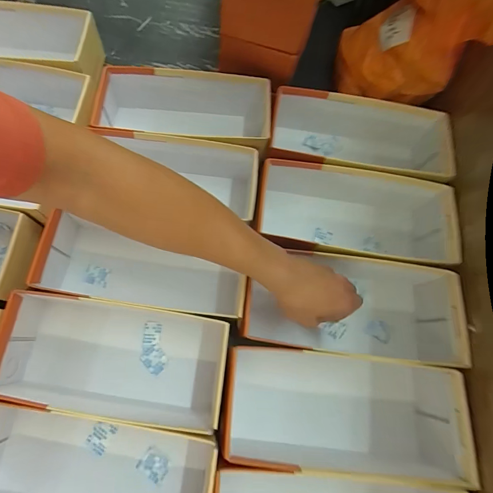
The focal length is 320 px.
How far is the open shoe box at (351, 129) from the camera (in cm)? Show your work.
Edge pixels: (272, 121), (453, 148)
Physical span ≈ 31.3 cm
Span in pixels = √((453 - 272)² + (148 - 121)²) = 183 px
Distance from the camera = focal length · physical span / span in pixels = 320 · 31.3 / 183 = 54.7 cm
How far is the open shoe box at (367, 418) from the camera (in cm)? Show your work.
Edge pixels: (225, 405), (472, 431)
Physical span ≈ 32.0 cm
Span in pixels = √((472 - 225)² + (431 - 405)²) = 248 px
Distance from the camera = focal length · physical span / span in pixels = 320 · 32.0 / 248 = 41.3 cm
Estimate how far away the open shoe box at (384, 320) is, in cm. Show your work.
Edge pixels: (246, 292), (466, 320)
Physical span ≈ 31.3 cm
Span in pixels = √((466 - 246)² + (320 - 292)²) = 222 px
Distance from the camera = focal length · physical span / span in pixels = 320 · 31.3 / 222 = 45.1 cm
